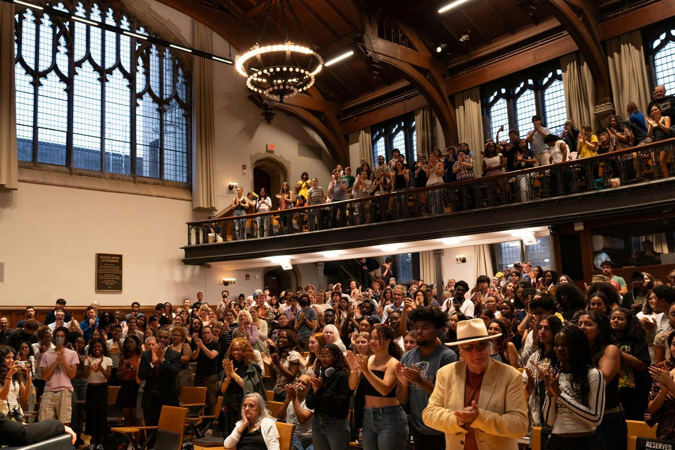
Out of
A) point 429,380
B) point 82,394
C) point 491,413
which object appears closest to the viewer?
point 491,413

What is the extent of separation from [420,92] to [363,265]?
4.78m

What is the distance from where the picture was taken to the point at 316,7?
1719 cm

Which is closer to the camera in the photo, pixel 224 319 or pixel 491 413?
pixel 491 413

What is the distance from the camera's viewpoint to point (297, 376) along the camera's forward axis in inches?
227

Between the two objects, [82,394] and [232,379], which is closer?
[232,379]

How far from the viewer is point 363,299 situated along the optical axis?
9.60 m

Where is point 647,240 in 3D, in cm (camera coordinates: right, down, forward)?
(515, 26, 1078)

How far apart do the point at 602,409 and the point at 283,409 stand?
2893mm

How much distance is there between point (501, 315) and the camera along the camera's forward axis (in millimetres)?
6915

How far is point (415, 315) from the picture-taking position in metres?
4.17

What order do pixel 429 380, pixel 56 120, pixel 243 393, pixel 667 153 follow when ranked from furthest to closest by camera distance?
pixel 56 120
pixel 667 153
pixel 243 393
pixel 429 380

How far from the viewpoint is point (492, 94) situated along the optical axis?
16.2 metres

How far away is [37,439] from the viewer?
2.95m

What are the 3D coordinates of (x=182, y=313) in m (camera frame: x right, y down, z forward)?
(-2.93, 1.67, 11.59)

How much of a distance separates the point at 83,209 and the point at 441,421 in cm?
1399

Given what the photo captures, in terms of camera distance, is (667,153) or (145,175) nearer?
(667,153)

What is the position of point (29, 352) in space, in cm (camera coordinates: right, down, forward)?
(-375, 156, 734)

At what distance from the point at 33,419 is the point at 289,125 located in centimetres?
1399

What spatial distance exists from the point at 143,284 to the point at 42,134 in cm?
451

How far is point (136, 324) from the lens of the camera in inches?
395

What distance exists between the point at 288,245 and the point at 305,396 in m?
9.71

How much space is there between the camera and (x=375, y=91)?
61.5 ft
